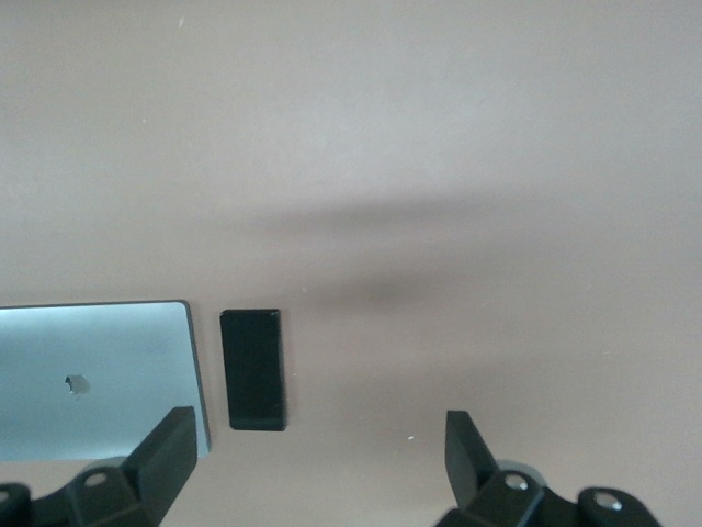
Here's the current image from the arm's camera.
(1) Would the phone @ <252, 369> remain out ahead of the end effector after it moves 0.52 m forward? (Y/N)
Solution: N
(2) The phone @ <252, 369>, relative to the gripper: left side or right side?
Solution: Left
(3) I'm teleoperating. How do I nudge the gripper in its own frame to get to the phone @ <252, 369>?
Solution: Left 0.110 m, then down 0.109 m, then forward 0.349 m
